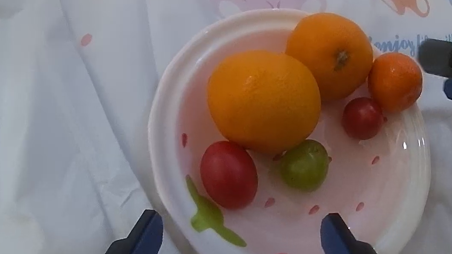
[request] If each object's y is its pixel distance from the top edge of the image, which is nearer zero, the small mandarin at 395,82 or the large red tomato at 229,174? Answer in JSON.
[reply] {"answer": "the small mandarin"}
[request] If the green fruit at 303,165 were slid sideways to the farther side edge of the photo, which edge would it reach, left or right? Answer in JSON.
[reply] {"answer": "left"}
[request] If the image is revealed gradually from the bottom up, which of the small red tomato at 362,118 or the green fruit at 303,165 appears first? Answer in JSON.
[reply] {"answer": "the green fruit"}
